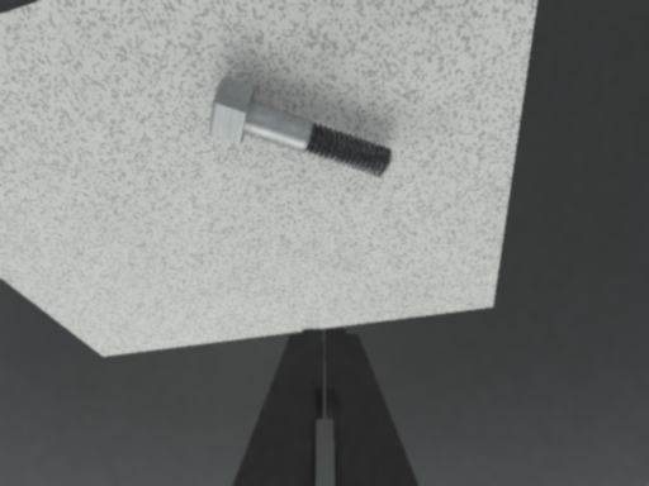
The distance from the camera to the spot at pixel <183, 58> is 156mm.
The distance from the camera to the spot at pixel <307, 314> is 286mm.
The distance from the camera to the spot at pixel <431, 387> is 375mm.
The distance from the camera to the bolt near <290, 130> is 158mm.
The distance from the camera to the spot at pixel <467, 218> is 216mm.
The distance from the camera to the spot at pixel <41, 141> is 184mm.
